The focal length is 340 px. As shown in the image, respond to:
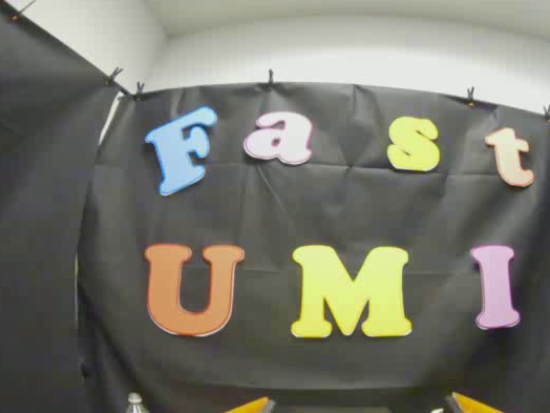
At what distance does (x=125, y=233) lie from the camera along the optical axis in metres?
1.054

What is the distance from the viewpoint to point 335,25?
59.85 inches

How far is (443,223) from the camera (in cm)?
97.6

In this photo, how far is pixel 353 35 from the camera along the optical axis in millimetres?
1467

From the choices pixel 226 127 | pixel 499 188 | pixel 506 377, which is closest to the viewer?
pixel 506 377

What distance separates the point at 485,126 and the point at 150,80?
5.019 ft

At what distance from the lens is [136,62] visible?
144.9cm

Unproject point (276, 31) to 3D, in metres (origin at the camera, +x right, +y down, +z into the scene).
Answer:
(-0.070, -1.068, 1.550)

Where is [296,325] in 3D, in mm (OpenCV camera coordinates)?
(51, 380, 899)

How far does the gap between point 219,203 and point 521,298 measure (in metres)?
1.035

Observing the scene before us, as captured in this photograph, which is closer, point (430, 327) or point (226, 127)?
point (430, 327)

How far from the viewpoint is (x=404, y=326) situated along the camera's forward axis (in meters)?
0.852

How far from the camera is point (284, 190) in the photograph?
1099 millimetres

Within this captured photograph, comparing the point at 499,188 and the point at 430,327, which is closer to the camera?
the point at 430,327

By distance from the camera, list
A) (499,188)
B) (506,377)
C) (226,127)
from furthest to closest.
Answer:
(226,127) > (499,188) > (506,377)

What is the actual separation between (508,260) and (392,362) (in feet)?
1.733

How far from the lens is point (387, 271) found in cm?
93.8

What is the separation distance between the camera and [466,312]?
2.714ft

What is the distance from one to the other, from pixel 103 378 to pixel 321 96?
1.390m

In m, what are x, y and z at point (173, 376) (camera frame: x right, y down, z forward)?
(-0.337, 0.544, 0.854)

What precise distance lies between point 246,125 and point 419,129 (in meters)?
0.631

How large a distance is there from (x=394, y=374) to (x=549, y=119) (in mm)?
1355

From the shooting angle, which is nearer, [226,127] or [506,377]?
[506,377]
